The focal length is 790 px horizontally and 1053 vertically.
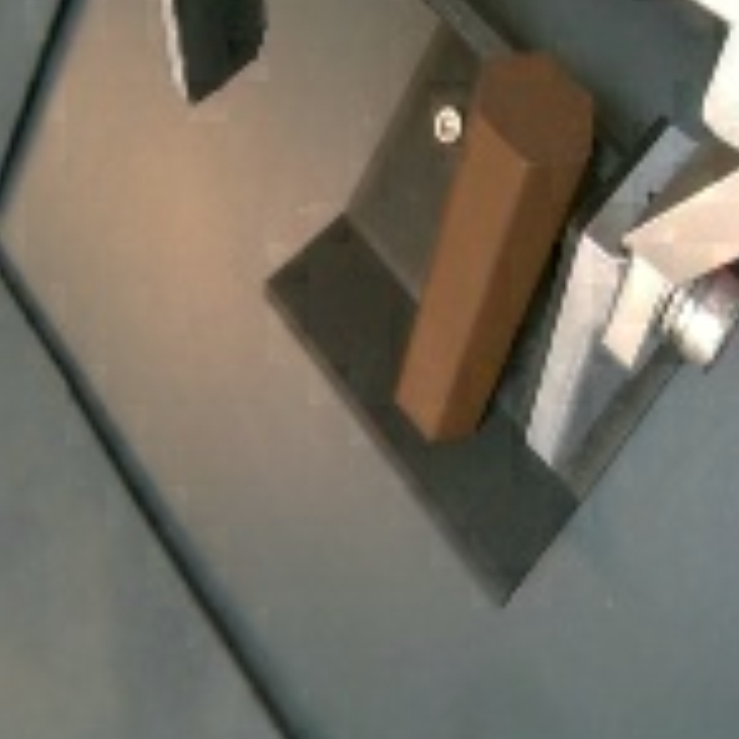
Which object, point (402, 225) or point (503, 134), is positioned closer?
point (503, 134)

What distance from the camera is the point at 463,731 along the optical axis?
308mm

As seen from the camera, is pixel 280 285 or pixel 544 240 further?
pixel 280 285

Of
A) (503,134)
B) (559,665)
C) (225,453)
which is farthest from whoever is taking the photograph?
(225,453)

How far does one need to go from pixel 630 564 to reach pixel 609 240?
183 millimetres

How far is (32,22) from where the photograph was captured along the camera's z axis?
37.2 centimetres

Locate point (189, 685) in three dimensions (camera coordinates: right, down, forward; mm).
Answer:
(-79, 104, 343)

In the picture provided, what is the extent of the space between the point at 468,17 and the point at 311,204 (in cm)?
11.3

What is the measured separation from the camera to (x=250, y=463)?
1.139ft

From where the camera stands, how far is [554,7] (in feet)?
0.885

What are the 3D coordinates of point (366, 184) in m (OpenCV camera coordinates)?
(-0.001, -0.053, 0.301)

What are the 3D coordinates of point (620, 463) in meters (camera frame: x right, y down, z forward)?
(0.085, 0.024, 0.272)

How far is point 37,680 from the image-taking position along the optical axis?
339mm

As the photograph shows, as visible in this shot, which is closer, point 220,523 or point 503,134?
point 503,134

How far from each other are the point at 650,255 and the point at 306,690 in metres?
0.272

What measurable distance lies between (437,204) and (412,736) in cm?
15.9

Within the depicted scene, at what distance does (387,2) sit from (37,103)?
0.200 metres

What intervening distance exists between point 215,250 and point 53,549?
13.0 cm

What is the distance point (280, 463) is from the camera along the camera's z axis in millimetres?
339

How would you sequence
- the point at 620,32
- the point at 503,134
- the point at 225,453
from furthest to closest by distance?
1. the point at 225,453
2. the point at 620,32
3. the point at 503,134

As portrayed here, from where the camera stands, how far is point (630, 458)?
10.64 inches

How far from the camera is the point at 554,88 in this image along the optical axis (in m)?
0.203

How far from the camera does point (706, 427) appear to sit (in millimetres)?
258
